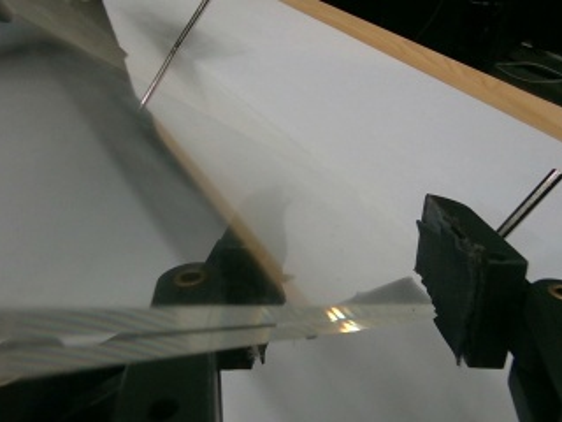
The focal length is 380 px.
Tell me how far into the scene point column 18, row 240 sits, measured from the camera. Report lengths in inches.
About 8.4 in from the camera.
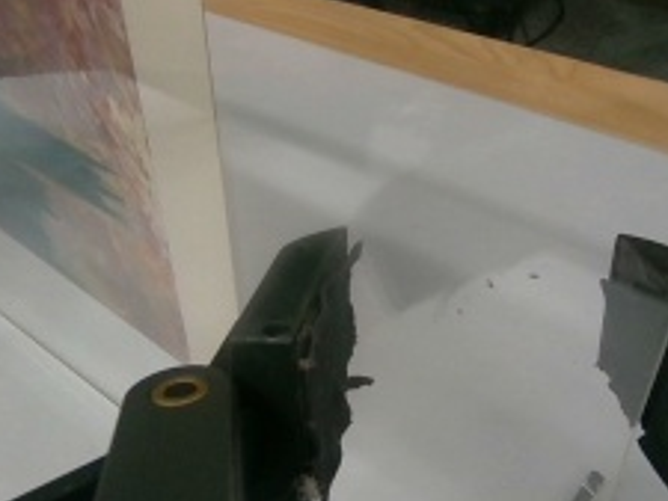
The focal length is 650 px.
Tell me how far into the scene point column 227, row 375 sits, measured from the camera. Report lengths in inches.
About 2.9 in from the camera.
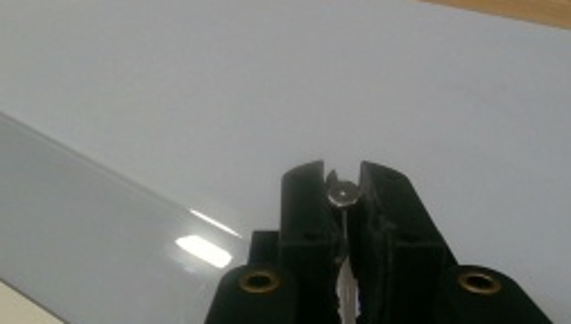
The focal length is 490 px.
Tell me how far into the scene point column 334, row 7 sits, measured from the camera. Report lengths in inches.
About 10.6 in from the camera.
